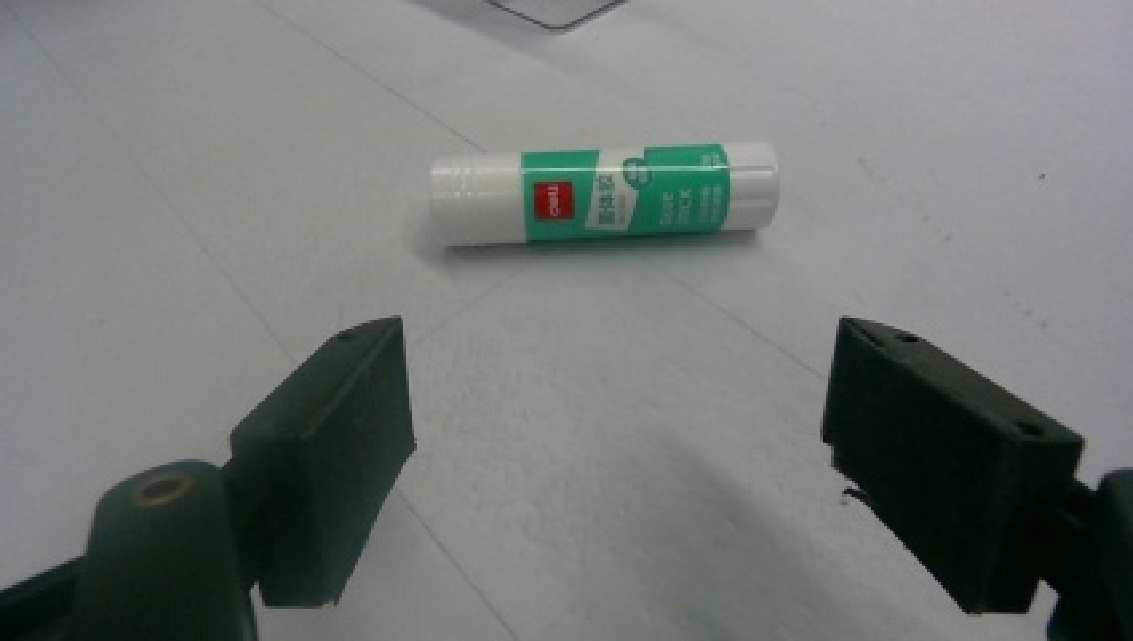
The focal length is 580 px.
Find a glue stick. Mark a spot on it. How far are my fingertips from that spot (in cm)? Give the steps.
Where the fingertips would meet: at (611, 364), depth ≈ 11.2 cm
Glue stick: at (533, 196), depth ≈ 15.8 cm
Ahead = object depth − fingertip depth = 15.8 − 11.2 = 4.6 cm
Right of the fingertips ≈ -1.7 cm
Down from the fingertips ≈ -4.2 cm
Total distance = √(ahead² + right² + down²) = √(4.6² + (-1.7)² + (-4.2)²) = 6.5 cm
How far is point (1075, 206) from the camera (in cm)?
18.3
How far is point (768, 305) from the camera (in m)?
0.159
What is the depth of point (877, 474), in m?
0.086
